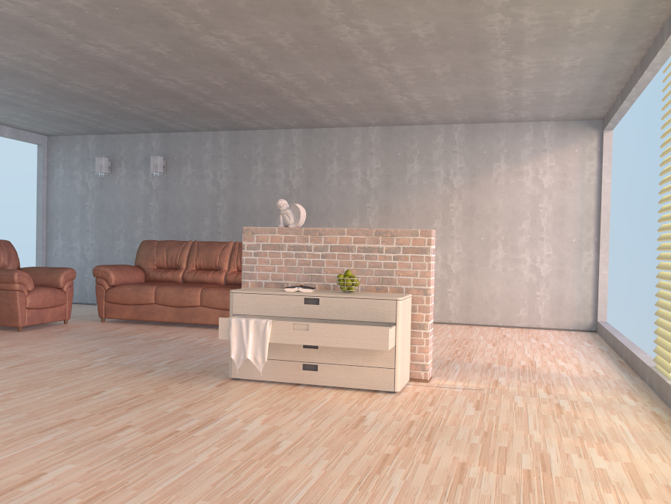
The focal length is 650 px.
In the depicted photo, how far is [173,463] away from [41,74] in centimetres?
471

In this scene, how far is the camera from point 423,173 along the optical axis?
816cm

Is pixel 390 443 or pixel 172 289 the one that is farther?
pixel 172 289

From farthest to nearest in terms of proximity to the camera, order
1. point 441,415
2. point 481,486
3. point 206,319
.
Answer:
point 206,319
point 441,415
point 481,486

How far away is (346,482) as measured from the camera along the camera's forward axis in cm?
254

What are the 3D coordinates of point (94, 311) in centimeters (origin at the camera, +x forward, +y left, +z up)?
(853, 317, -79)

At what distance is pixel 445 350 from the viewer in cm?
594

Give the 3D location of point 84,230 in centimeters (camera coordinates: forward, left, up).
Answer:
(950, 368, 32)

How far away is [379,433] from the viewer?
3215mm

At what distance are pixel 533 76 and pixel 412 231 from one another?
2244 mm

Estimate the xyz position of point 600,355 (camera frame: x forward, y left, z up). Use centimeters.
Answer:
(590, -239, -93)

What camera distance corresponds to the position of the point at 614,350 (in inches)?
244

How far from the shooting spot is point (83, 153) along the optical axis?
9.50 m

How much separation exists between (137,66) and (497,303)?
191 inches

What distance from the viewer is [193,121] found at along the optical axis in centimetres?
826

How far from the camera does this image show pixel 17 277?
6415 mm

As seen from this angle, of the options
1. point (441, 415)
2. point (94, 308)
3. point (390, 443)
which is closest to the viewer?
point (390, 443)

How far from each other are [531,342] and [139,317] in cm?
425

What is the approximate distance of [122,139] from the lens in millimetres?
9321

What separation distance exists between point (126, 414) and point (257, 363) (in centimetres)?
91

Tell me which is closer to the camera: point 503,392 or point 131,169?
point 503,392

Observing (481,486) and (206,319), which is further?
(206,319)

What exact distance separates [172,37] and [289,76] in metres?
1.31
